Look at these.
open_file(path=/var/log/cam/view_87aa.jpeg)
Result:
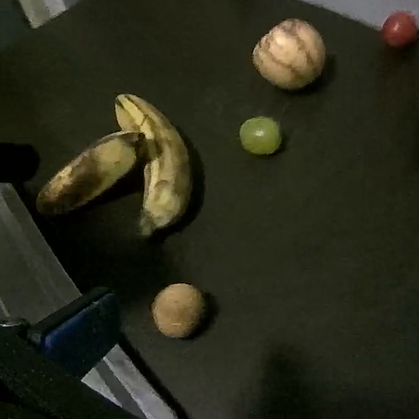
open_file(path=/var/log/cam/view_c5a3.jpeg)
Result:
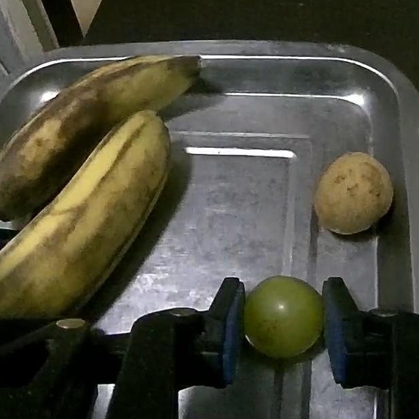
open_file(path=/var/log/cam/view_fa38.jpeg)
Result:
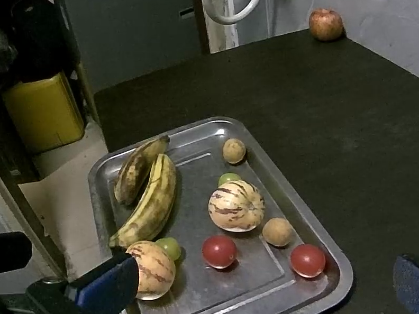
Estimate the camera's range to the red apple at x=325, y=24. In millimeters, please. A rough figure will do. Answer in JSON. {"value_mm": 690}
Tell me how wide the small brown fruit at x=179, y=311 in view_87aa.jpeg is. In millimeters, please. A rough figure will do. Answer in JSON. {"value_mm": 29}
